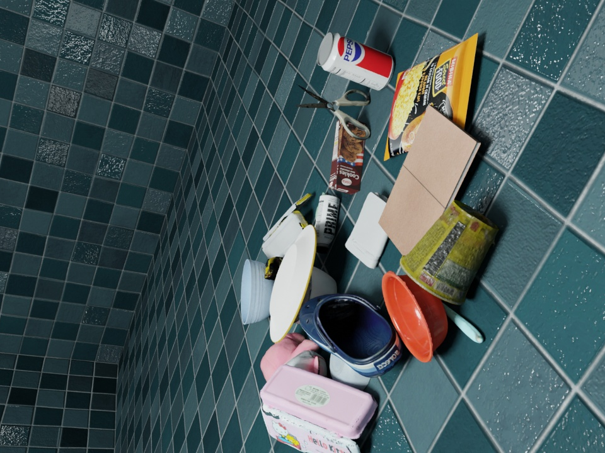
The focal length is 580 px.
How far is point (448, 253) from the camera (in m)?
0.687
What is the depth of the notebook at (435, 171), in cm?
85.7
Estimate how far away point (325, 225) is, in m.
1.133
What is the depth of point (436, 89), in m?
0.908
